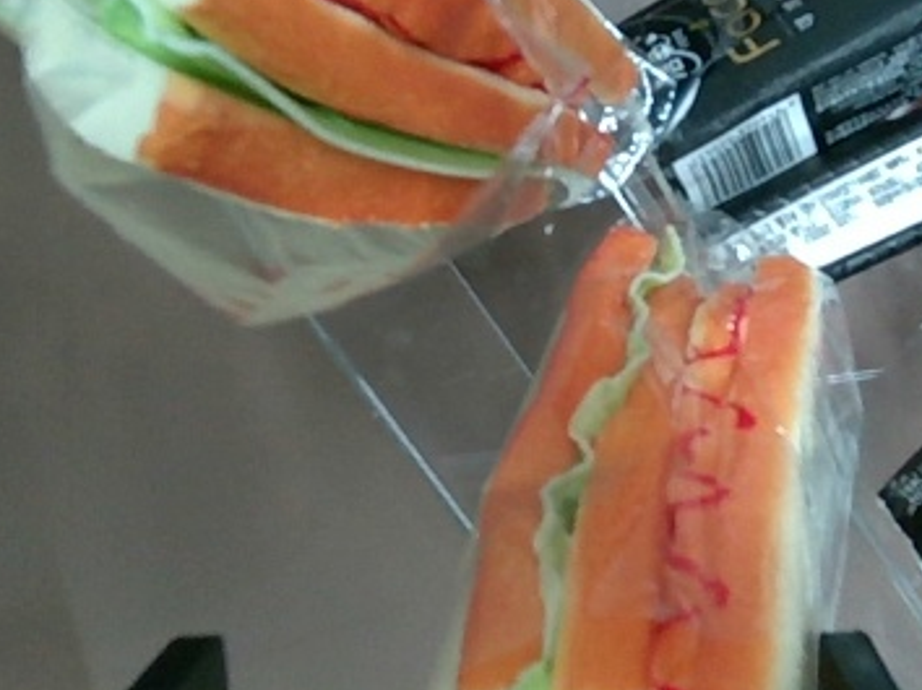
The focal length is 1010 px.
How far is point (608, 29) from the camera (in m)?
0.191
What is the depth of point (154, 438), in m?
0.379
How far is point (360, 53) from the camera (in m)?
0.131
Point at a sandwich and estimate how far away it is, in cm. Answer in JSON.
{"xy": [639, 623], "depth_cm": 13.0}
